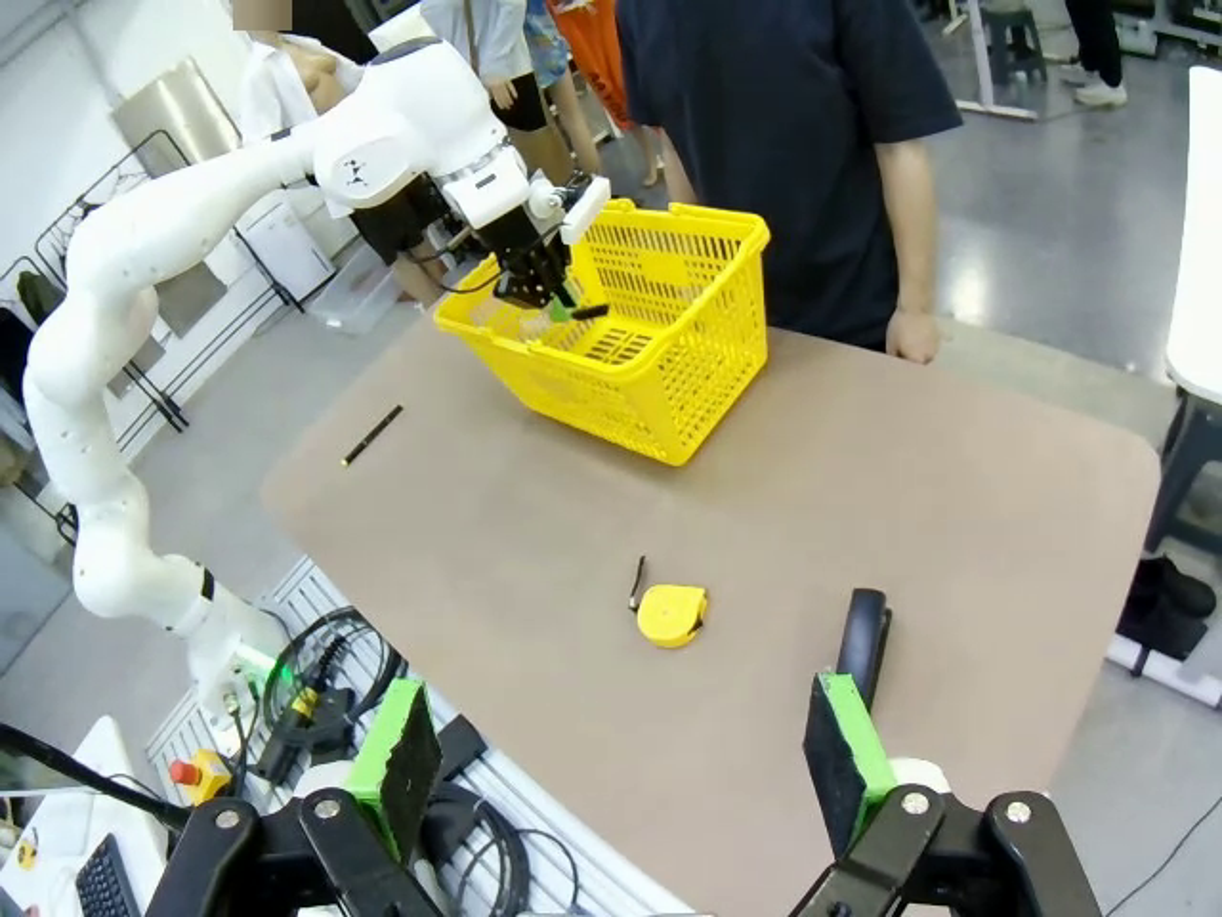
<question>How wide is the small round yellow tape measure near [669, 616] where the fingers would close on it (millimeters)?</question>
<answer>Close to 64 millimeters.</answer>
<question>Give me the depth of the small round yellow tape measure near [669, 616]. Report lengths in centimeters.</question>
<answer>The small round yellow tape measure near [669, 616] sits about 63.0 centimeters away.</answer>
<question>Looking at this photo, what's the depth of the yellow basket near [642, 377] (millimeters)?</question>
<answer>626 millimeters from the camera.</answer>
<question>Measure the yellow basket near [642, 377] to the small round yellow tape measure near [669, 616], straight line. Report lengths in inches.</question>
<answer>8.7 inches</answer>
